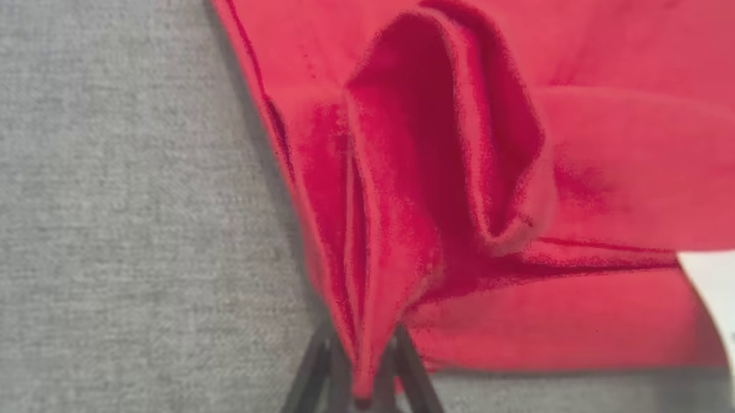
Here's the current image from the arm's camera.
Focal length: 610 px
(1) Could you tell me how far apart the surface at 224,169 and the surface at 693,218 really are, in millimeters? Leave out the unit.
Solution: 93
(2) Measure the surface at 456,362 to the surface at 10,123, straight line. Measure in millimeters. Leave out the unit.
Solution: 98
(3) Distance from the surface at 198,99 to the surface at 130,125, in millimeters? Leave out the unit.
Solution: 15
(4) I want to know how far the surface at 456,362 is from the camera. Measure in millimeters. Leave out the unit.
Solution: 109
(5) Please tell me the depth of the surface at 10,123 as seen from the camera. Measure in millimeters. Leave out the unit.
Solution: 121
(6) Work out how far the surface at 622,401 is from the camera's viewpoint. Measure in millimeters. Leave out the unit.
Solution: 115
